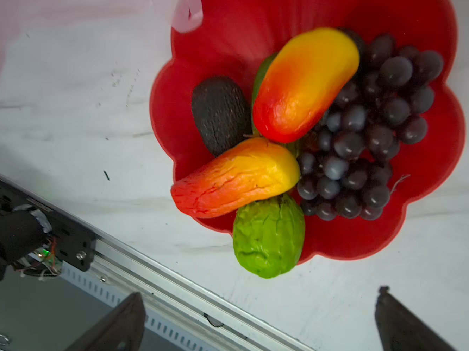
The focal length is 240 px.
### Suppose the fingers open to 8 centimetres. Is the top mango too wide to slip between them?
nope

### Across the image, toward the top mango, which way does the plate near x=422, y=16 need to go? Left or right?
left

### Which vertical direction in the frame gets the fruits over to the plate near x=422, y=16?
up

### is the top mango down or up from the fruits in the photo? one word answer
up

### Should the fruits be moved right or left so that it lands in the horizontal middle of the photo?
left

